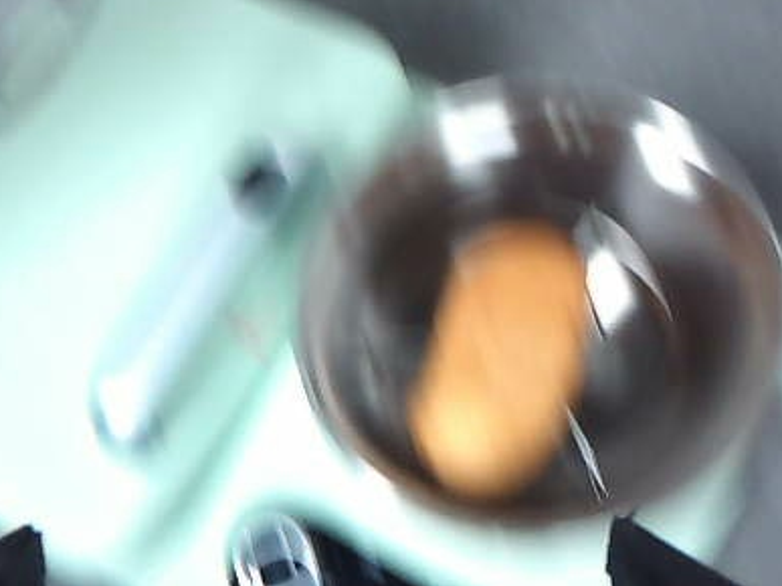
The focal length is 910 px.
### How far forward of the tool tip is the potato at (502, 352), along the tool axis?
0.165 m

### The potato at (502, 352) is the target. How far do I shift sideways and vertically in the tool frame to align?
0.056 m to the right, then 0.039 m down

